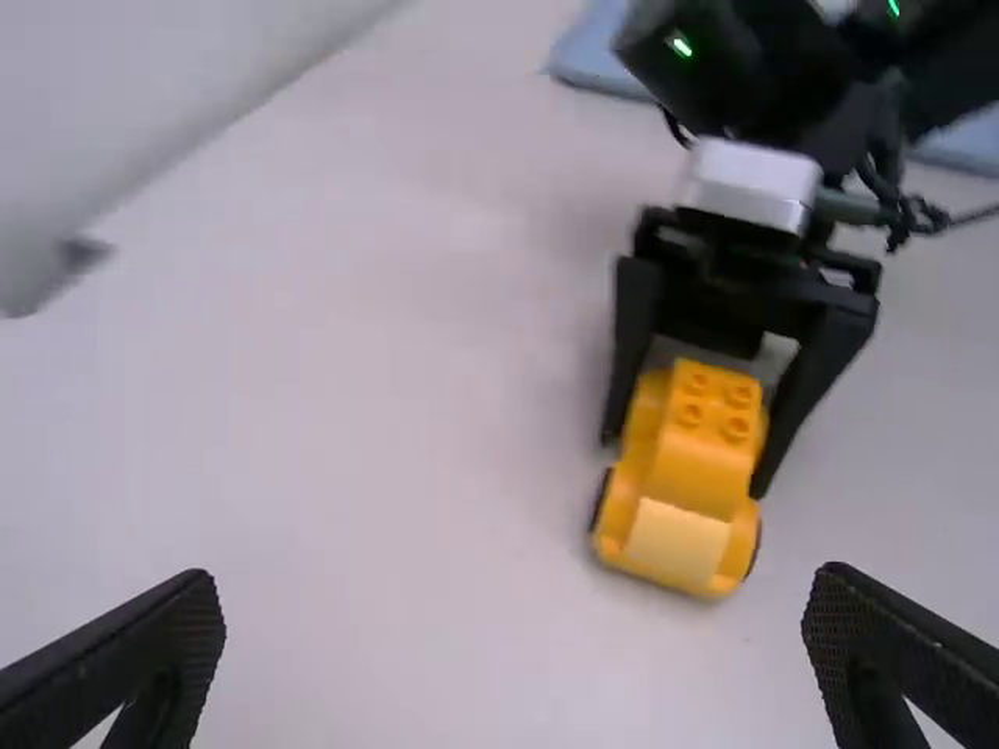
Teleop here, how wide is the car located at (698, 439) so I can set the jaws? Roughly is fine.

Around 2 in, I'd say.

